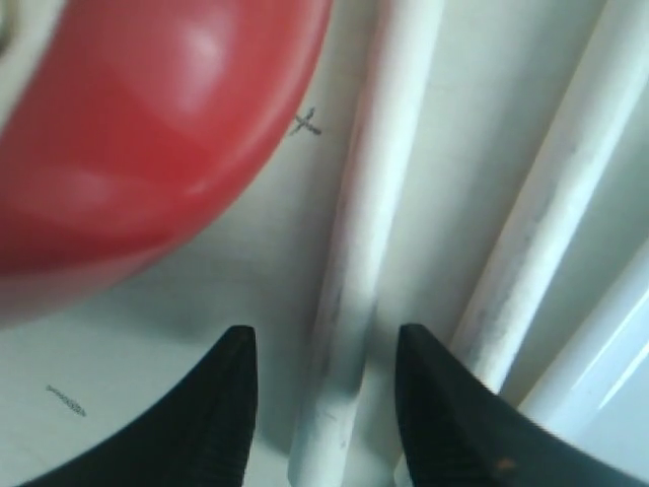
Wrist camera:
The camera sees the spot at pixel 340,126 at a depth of 12 centimeters.
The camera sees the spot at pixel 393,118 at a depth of 12 centimeters.
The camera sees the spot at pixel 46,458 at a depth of 15 centimeters.
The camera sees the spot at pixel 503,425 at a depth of 8 centimeters.
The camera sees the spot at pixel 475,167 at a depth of 12 centimeters.
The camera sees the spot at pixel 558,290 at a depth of 12 centimeters.
